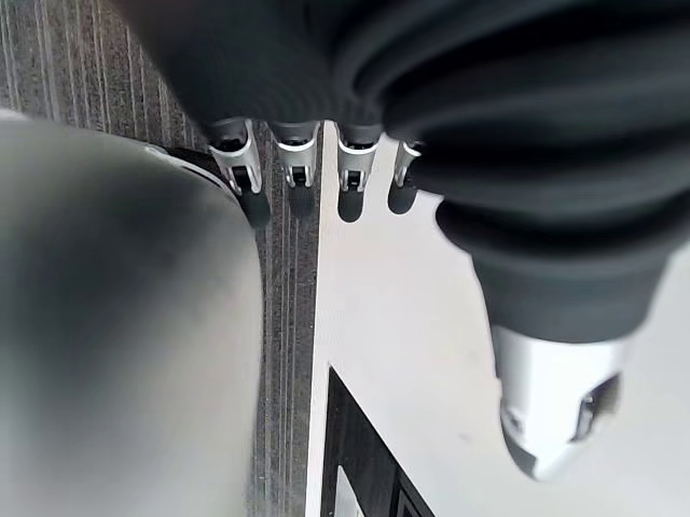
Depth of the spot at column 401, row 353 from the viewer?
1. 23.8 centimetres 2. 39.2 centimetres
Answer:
2
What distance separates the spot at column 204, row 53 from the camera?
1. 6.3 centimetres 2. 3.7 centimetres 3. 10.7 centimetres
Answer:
1
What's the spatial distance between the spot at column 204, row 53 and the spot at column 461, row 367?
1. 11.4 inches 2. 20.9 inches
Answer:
1
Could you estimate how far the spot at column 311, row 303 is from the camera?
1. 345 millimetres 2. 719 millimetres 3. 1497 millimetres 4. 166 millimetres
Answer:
2
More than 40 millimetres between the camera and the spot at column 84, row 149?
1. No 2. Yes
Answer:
2
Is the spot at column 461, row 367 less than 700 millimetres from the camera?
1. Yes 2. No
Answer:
1
